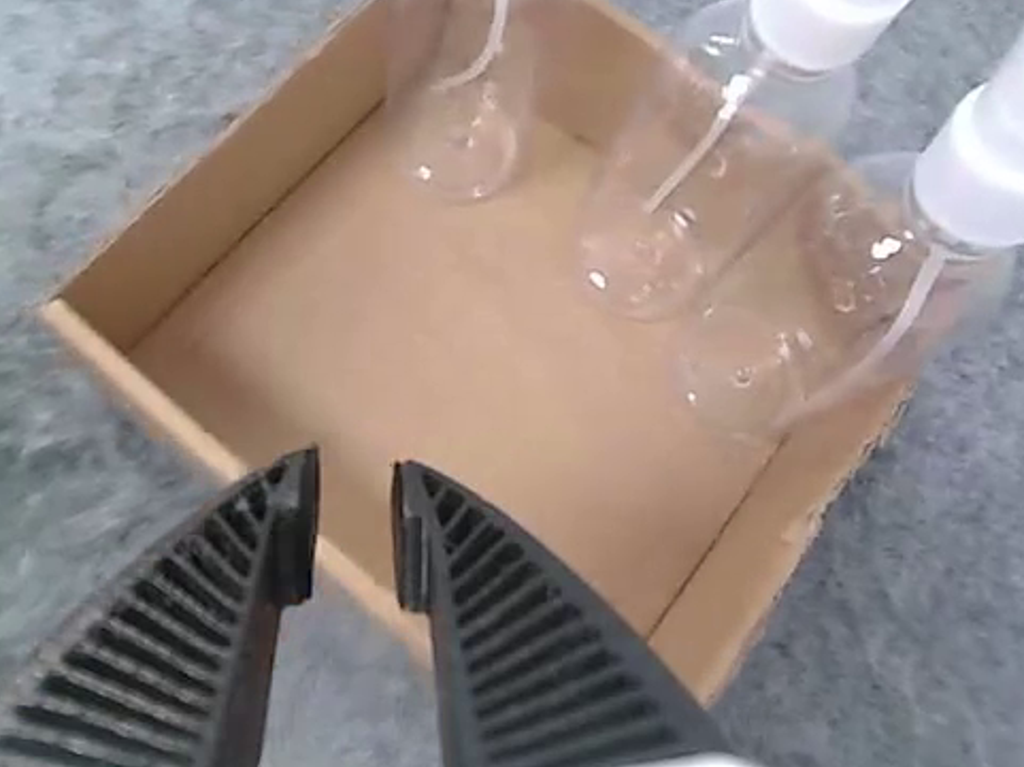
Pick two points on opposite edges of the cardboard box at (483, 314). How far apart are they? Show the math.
Actual size: about 16.3 cm
Opposite edges: (267, 98), (771, 602)
Size in the image = sqrt((771 - 267)^2 + (602 - 98)^2) = 713 px
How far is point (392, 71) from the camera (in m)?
0.267
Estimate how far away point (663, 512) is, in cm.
25.4
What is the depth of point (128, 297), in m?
0.238
